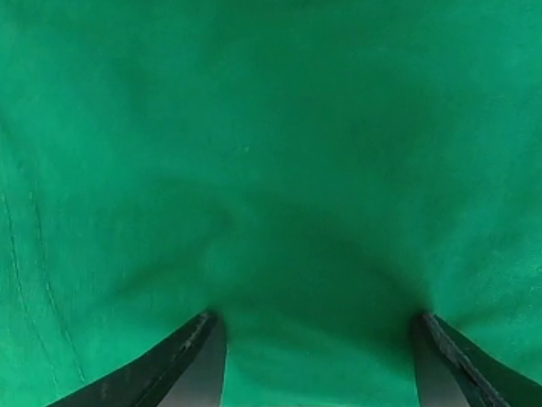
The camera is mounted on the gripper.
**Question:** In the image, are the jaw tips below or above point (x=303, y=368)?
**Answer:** Above.

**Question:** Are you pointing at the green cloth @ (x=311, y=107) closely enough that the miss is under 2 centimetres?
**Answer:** No.

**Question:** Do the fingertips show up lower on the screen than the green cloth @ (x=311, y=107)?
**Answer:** Yes.

